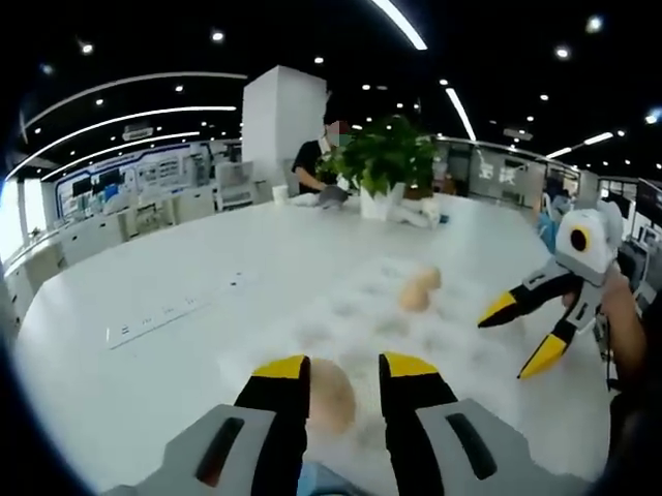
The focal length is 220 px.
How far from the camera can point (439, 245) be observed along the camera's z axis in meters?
0.484

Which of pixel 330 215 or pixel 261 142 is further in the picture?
pixel 261 142

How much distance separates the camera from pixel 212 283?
31.6 cm

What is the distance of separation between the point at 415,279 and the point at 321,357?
160 millimetres

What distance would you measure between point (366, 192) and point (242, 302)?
1.704ft

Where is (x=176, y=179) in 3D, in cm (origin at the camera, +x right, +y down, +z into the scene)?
(-450.0, -204.3, 460.6)

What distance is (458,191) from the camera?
5311 millimetres

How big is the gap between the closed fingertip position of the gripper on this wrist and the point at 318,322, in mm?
84

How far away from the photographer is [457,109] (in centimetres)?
341.7

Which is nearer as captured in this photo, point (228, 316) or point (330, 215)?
point (228, 316)

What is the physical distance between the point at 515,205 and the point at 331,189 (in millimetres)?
6104

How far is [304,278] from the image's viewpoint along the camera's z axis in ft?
1.127

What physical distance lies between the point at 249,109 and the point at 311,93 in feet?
3.436

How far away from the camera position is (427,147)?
550 millimetres

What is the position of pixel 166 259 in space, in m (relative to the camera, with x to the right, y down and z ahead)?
(-0.398, 0.016, 0.391)

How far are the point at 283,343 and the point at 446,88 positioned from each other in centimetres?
440.5

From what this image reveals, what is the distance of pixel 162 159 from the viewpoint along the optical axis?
13.727ft

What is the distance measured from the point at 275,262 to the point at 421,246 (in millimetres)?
317

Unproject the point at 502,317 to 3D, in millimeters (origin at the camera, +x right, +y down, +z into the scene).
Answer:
(164, 65, 170)

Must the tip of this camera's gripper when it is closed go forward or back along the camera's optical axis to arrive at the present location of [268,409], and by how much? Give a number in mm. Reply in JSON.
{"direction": "back", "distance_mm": 62}

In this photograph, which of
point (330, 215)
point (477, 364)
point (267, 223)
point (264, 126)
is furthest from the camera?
point (264, 126)

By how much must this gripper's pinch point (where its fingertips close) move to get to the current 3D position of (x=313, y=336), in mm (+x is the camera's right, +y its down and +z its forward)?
(-20, 25, 64)

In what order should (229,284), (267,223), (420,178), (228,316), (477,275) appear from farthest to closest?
(267,223)
(420,178)
(477,275)
(229,284)
(228,316)

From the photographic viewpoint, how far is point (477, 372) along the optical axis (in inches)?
5.39

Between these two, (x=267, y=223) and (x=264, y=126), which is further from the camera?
(x=264, y=126)

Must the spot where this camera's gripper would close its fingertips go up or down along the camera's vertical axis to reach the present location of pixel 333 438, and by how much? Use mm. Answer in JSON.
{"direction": "down", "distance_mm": 64}

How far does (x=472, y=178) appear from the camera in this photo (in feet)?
16.379
